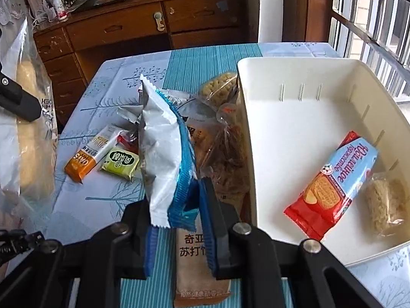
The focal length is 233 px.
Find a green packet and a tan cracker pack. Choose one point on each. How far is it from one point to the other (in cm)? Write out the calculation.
Green packet: at (121, 163), depth ~ 33.8 cm
Tan cracker pack: at (198, 271), depth ~ 21.1 cm
Difference across the image ~ 14.5 cm
Depth difference = 33.8 - 21.1 = 12.7 cm
Straight-line distance = sqrt(difference across the image**2 + depth difference**2) = sqrt(14.5**2 + 12.7**2) = 19.3 cm
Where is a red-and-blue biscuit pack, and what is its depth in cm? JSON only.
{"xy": [331, 185], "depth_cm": 22.5}
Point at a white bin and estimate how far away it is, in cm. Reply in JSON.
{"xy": [286, 74], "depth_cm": 36.2}
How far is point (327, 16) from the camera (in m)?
0.61
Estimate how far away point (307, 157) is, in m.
0.31
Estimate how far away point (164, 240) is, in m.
0.26
